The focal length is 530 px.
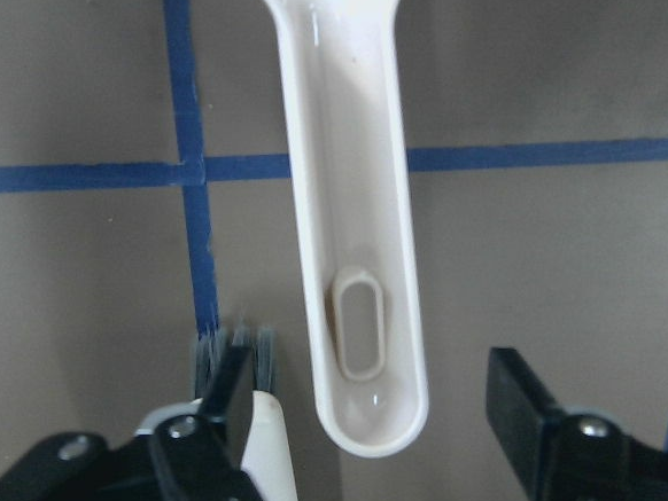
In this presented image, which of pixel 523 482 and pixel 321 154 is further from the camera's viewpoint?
pixel 321 154

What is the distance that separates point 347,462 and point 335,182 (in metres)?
0.138

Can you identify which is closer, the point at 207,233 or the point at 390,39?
the point at 390,39

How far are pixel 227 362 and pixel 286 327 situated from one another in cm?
8.9

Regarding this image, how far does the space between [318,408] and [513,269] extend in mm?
113

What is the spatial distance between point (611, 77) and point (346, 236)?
135mm

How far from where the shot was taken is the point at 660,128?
229 mm

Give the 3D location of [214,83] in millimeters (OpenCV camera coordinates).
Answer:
(-45, -63, 198)

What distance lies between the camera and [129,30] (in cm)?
18.9

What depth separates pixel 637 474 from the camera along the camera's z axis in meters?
0.099

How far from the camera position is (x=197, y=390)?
0.225 meters

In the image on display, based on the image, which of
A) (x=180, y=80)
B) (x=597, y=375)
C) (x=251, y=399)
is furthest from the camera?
(x=597, y=375)

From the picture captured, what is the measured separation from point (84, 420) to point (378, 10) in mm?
198

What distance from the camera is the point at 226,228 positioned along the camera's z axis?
212mm

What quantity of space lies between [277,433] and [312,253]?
8.2 centimetres

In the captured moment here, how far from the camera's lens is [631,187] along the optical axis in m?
0.234

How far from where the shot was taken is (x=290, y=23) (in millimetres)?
167

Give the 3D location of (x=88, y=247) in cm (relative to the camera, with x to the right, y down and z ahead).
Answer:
(-9.6, -0.1, 20.6)

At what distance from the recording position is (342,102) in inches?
6.99

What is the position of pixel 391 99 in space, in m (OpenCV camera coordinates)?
(0.019, -0.049, 0.172)

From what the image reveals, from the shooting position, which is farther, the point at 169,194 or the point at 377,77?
the point at 169,194

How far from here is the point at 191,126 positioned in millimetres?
200

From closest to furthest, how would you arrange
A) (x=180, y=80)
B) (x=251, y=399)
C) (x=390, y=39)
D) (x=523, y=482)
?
(x=523, y=482) < (x=251, y=399) < (x=390, y=39) < (x=180, y=80)
